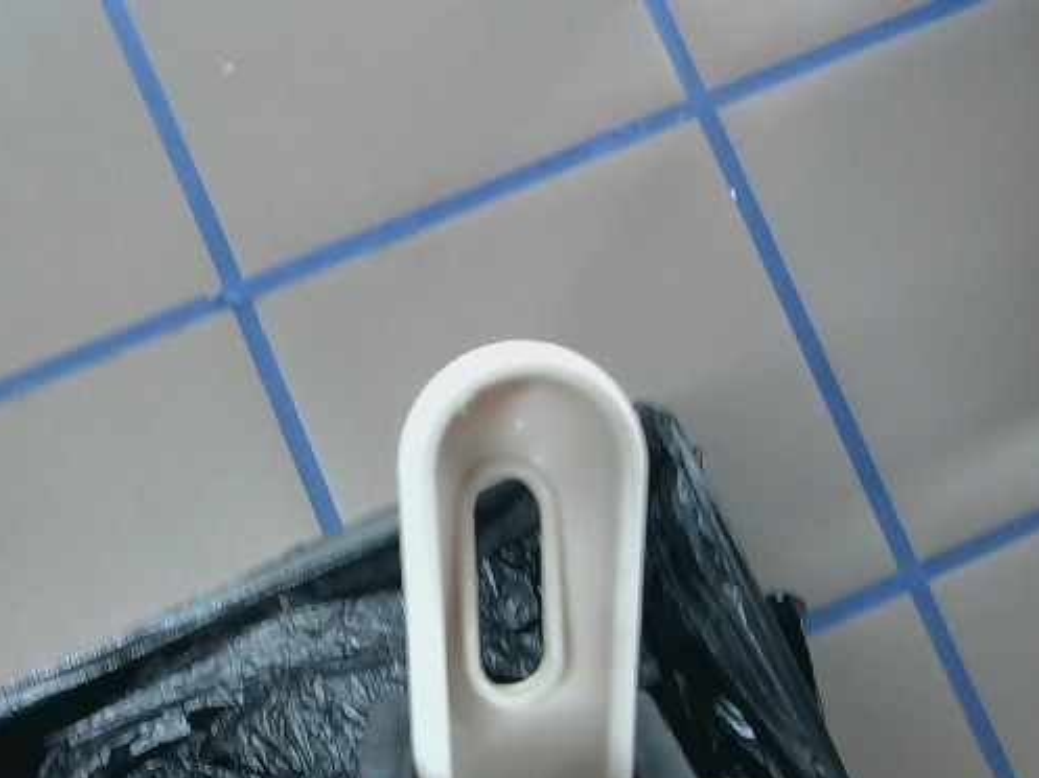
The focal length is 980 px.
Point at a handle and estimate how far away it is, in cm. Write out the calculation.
Pixel: (523, 764)
Opposite edges: (410, 672), (634, 672)
Size in the image = 634 - 410 = 224 px
Physical size ≈ 3.1 cm
Distance = focal length × physical size / size in the image = 980 × 3.1 / 224 = 13.6 cm
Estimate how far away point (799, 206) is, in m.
0.46
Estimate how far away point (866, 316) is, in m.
0.46
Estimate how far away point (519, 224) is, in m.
0.46
